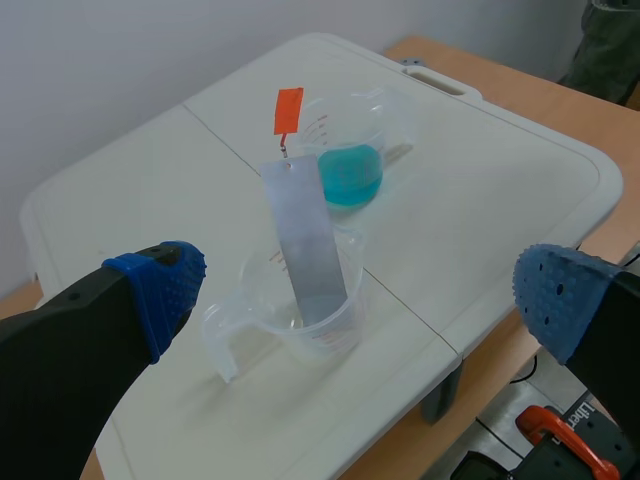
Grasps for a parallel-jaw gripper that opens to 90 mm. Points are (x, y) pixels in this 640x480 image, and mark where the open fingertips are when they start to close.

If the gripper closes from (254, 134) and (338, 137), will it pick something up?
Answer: Yes

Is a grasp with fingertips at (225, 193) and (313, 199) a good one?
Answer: No

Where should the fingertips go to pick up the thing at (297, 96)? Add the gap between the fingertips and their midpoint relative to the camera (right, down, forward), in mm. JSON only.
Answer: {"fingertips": [[269, 134], [322, 135]], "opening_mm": 42, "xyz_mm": [-20, -85, 297]}

